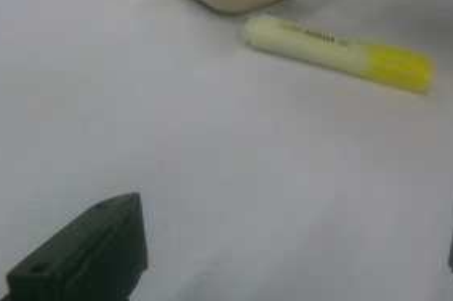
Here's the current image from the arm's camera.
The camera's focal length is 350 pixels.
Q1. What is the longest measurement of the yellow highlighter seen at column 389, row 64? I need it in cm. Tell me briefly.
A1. Best guess, 11.9 cm.

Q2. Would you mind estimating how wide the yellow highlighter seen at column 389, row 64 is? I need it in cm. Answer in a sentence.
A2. It's about 1.9 cm across.

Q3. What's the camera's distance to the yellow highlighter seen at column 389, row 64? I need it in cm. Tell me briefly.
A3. Depth: 21.1 cm.

